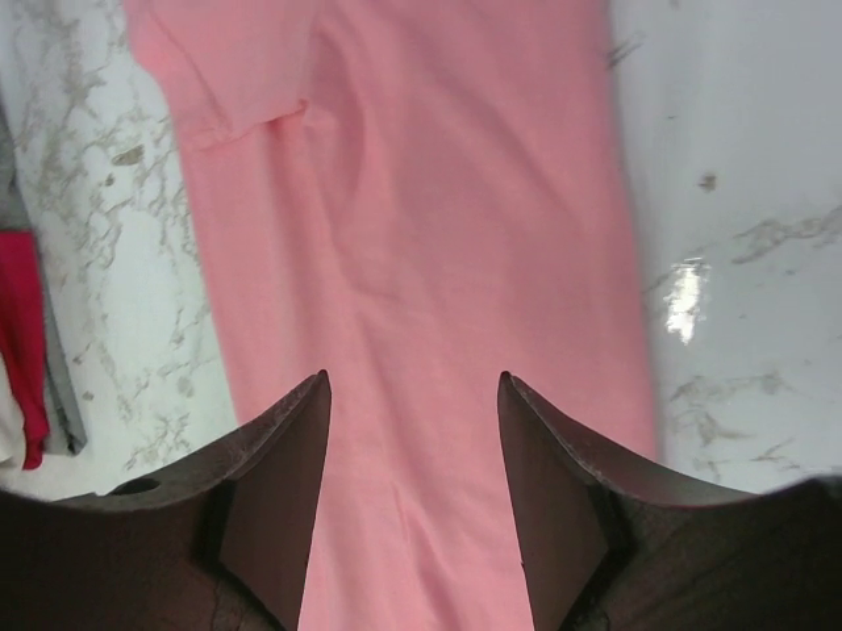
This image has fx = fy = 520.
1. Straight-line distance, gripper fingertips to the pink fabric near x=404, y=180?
around 11.0 cm
